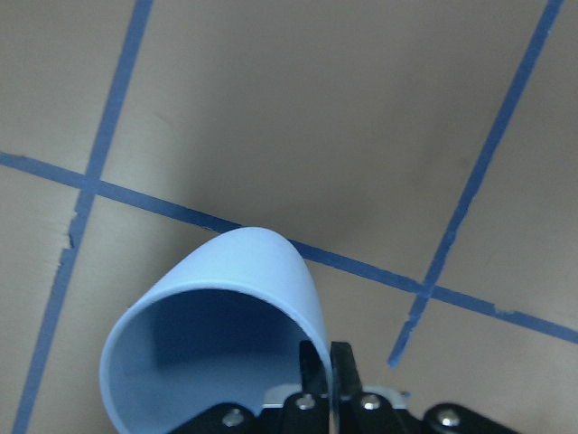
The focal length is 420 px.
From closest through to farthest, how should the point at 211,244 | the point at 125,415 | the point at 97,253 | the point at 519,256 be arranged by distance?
1. the point at 125,415
2. the point at 211,244
3. the point at 97,253
4. the point at 519,256

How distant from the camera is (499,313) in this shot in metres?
0.306

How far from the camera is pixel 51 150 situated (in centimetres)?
26.2

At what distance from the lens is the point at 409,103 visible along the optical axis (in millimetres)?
271

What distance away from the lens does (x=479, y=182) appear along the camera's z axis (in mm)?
285

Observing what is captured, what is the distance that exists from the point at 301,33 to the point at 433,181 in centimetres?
12.9

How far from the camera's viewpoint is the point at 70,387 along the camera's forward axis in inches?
11.60

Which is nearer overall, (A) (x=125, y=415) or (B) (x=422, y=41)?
(A) (x=125, y=415)

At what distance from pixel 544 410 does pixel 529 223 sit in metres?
0.154

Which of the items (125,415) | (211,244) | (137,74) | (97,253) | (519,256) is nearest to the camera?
(125,415)

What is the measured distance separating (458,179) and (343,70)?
106 millimetres

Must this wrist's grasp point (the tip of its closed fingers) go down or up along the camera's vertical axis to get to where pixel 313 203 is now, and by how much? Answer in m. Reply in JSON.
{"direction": "up", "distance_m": 0.067}

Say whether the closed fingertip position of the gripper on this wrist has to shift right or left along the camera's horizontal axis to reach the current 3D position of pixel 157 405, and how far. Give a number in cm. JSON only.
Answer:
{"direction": "left", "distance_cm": 6.3}

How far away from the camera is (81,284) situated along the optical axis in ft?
0.919

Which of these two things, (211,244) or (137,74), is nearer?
(211,244)

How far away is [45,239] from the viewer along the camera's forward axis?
10.73 inches

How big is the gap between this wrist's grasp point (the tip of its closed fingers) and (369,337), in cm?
15.2

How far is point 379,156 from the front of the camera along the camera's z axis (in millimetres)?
277

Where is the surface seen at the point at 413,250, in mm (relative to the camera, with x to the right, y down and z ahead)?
(85, 22, 291)

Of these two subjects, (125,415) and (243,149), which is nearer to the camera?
(125,415)

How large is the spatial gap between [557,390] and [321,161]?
0.258 meters

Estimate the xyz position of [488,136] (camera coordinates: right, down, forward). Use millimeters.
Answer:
(131, -54, 279)

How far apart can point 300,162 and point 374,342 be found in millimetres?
141

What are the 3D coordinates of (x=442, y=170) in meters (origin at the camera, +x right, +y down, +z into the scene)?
(0.101, -0.032, 0.281)

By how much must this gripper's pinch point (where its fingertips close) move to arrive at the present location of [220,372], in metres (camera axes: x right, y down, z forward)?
(-0.045, 0.013, 0.030)

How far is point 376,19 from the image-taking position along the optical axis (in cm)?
25.9

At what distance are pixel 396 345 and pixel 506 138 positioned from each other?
0.163 m
